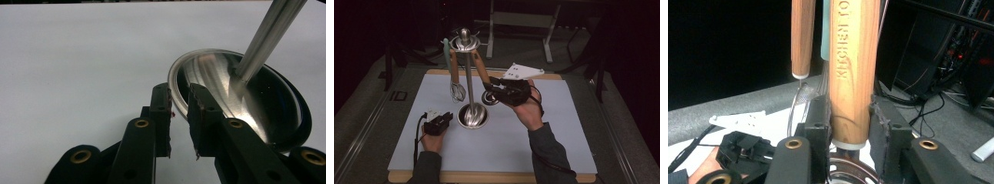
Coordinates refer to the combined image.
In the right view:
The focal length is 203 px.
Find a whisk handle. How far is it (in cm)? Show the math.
Pixel: (801, 34)
Edge pixels: (791, 34), (812, 35)
Size in the image = sqrt((812 - 791)**2 + (35 - 34)**2) = 21 px
Physical size ~ 1.7 cm
Distance = focal length * physical size / size in the image = 203 * 1.7 / 21 = 16.4 cm
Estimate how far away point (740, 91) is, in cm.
146.1
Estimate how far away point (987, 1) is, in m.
1.539
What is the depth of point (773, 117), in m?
0.543
